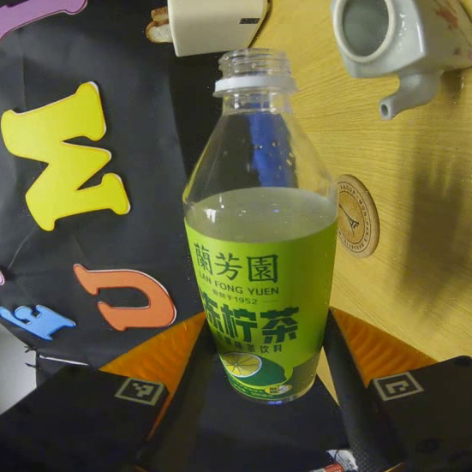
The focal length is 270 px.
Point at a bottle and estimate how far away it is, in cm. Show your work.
Position in the image: (259, 192)
Endpoints: (186, 226), (336, 226)
Size in pixels = 336 − 186 = 150 px
True size ≈ 5.2 cm
Distance from the camera = focal length × true size / size in pixels = 270 × 5.2 / 150 = 9.4 cm
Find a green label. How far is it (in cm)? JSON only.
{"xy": [262, 279], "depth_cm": 8.7}
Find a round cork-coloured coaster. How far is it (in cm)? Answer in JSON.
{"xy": [357, 218], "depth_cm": 26.9}
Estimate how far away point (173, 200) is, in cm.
58.3
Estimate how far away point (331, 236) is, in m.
0.095
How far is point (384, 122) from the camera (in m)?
0.197
